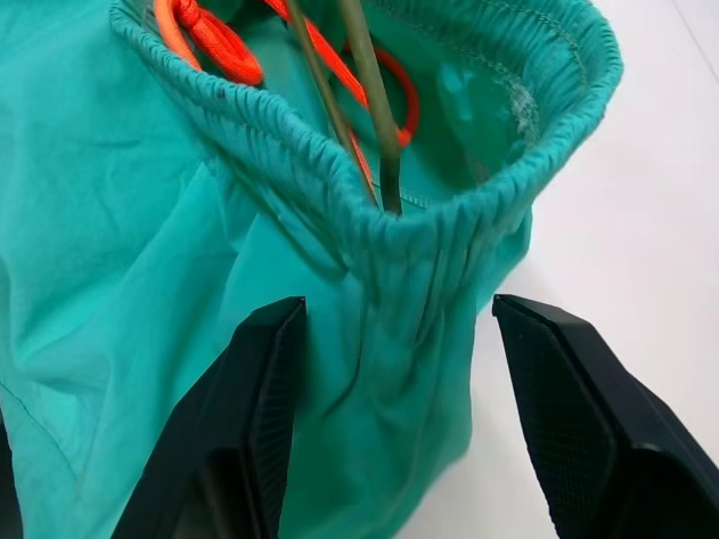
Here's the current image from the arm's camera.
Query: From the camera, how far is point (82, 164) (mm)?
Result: 114 mm
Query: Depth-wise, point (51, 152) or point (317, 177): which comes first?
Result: point (317, 177)
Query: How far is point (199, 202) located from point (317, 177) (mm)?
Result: 55 mm
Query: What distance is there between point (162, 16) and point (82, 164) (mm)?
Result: 42 mm
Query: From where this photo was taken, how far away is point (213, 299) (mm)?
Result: 113 mm
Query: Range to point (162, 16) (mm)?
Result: 103 mm
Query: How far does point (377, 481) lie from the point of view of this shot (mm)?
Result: 103 mm
